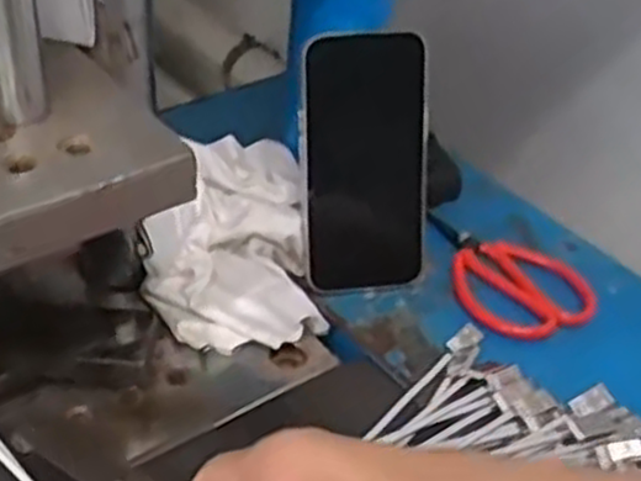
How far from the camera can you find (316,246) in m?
0.532

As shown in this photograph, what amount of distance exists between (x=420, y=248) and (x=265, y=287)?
10.4 cm

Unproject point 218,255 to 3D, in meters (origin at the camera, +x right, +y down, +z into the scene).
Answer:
(-0.062, 0.010, 0.535)

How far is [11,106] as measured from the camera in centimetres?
35.5

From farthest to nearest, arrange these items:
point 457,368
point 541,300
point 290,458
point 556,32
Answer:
1. point 556,32
2. point 541,300
3. point 457,368
4. point 290,458

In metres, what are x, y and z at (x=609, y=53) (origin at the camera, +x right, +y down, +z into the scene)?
(0.283, -0.183, 0.954)

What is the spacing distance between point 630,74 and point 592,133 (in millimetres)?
102

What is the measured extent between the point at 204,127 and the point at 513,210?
0.260 metres

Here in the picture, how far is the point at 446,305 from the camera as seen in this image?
1.763ft

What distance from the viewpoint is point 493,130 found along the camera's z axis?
45.59 inches

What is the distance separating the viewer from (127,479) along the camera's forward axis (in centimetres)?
34.7

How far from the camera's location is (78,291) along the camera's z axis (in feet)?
1.752

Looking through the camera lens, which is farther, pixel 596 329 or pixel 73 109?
pixel 596 329

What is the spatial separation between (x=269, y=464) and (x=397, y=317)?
228 mm

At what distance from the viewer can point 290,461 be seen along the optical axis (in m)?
0.305

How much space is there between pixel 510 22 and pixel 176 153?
2.514ft

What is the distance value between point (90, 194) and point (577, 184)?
865 millimetres

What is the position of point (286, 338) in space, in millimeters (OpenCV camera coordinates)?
(-19, 55, 491)

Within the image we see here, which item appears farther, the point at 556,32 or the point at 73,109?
the point at 556,32

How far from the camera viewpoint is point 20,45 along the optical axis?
0.343 meters

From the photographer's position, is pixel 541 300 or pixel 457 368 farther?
pixel 541 300

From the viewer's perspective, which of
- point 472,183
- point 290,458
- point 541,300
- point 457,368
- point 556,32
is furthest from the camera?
point 556,32

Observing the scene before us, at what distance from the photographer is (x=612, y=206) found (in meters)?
1.080
